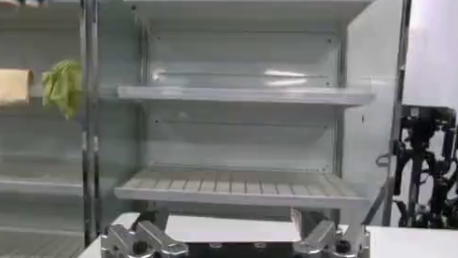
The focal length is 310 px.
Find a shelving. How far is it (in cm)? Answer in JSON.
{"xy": [161, 184], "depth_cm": 120.0}
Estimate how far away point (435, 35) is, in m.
1.540
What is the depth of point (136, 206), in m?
1.390
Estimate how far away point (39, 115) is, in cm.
149.8
